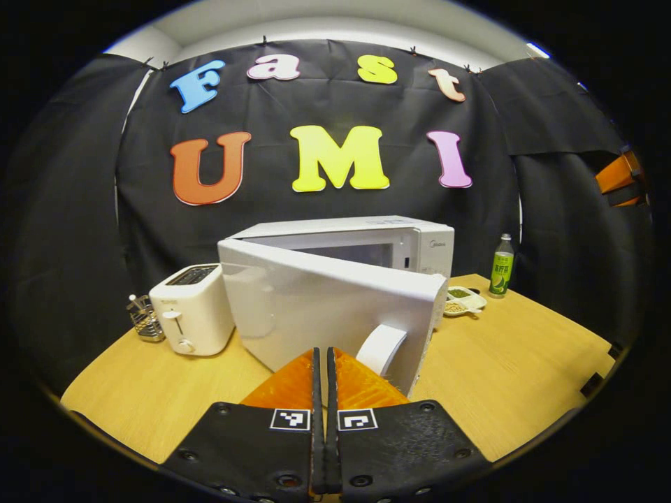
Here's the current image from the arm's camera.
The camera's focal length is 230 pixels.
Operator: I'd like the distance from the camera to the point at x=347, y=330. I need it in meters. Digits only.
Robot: 0.16
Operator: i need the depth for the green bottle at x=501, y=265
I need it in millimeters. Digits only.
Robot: 485
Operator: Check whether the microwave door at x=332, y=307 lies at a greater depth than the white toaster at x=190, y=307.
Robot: no
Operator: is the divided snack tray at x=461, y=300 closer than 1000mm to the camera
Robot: yes
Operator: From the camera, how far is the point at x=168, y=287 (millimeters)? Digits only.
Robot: 322
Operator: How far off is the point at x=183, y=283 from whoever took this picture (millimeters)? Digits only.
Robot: 344
